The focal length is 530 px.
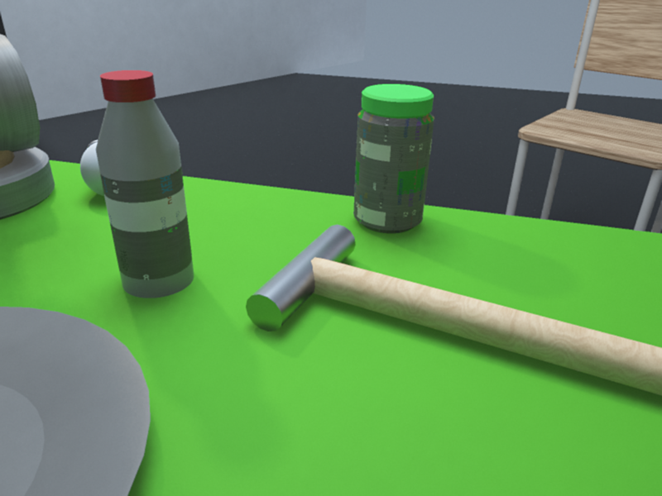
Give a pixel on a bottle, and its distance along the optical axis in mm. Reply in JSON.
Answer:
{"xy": [143, 188], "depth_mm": 328}

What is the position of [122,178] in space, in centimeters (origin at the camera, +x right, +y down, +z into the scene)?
(-12.7, -4.2, 32.3)

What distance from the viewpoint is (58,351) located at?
29.5 cm

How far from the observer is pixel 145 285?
360mm

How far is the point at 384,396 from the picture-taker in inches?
11.32

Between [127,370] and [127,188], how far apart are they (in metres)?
0.113

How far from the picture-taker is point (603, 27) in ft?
5.734

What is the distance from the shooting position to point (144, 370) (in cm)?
30.1

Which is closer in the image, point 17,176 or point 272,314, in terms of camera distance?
point 272,314

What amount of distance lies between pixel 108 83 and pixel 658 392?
349 mm

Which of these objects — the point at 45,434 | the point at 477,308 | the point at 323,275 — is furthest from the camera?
the point at 323,275

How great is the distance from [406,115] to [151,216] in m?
0.202

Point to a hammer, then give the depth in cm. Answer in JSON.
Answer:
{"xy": [449, 314], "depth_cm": 32.2}

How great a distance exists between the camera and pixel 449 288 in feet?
1.257

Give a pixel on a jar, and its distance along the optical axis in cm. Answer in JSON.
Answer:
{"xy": [392, 157], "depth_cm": 42.0}

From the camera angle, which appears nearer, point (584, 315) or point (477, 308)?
point (477, 308)

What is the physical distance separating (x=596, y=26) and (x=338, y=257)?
1787 mm

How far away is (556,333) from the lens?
30.1cm

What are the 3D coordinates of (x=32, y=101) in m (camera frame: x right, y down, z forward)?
(-0.259, -0.127, 0.462)

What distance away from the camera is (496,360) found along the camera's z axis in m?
0.315
